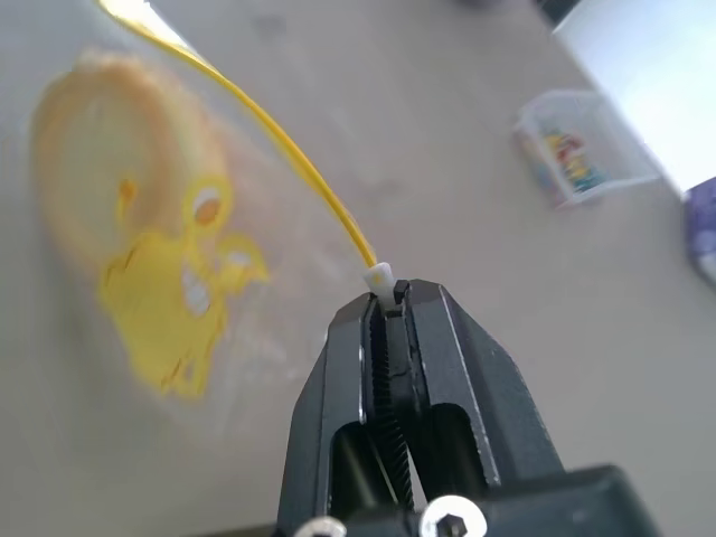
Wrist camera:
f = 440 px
Looking through the camera, the small white slider at pixel (380, 275) is about 9.2 centimeters away.
From the viewpoint of this photo, the spot at pixel (370, 401) is 6.7 centimeters away.
The straight-line distance between the small white slider at pixel (380, 275) and the spot at pixel (392, 500) is 4.3 centimeters.
